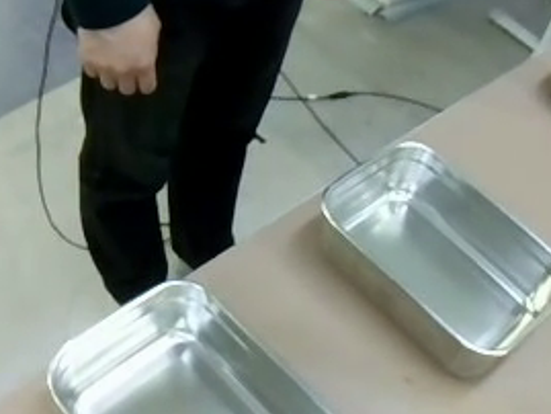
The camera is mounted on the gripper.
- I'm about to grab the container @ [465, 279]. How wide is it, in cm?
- 18.8cm
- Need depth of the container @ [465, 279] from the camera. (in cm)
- 60.3cm
